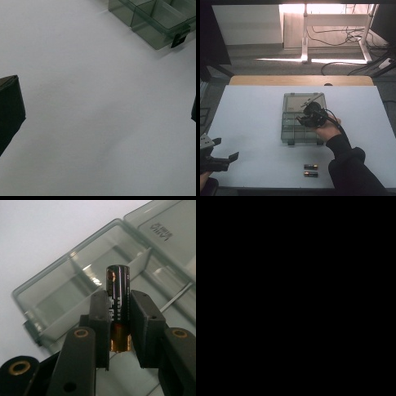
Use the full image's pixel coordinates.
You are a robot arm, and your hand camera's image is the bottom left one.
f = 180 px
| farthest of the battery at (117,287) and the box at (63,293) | box |
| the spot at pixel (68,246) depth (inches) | 8.8 |
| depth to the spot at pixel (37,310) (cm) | 19.7 |
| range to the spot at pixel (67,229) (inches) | 9.2 |
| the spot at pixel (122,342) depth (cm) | 9.4 |
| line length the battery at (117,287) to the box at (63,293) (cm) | 11.4 |
